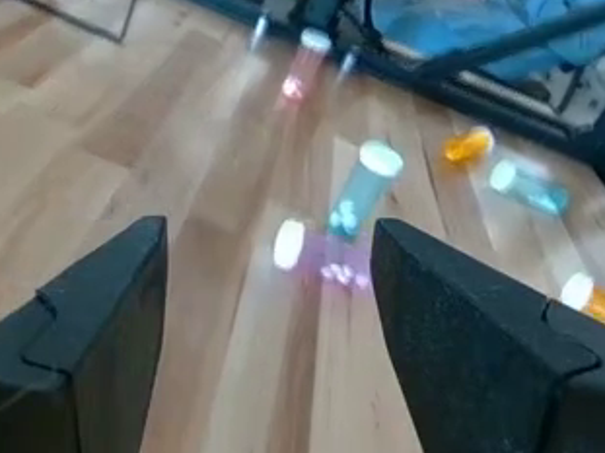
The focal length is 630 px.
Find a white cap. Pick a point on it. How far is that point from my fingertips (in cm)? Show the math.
Where the fingertips would meet: at (282, 249), depth ≈ 11.0 cm
White cap: at (382, 162), depth ≈ 38.9 cm
Forward = object depth - fingertip depth = 38.9 - 11.0 = 27.9 cm
Right of the fingertips ≈ 8.8 cm
Down from the fingertips ≈ -0.5 cm
Distance = √(forward² + right² + down²) = √(27.9² + 8.8² + (-0.5)²) = 29.3 cm
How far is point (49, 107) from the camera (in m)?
0.423
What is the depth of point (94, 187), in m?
0.366
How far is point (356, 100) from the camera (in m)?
0.640
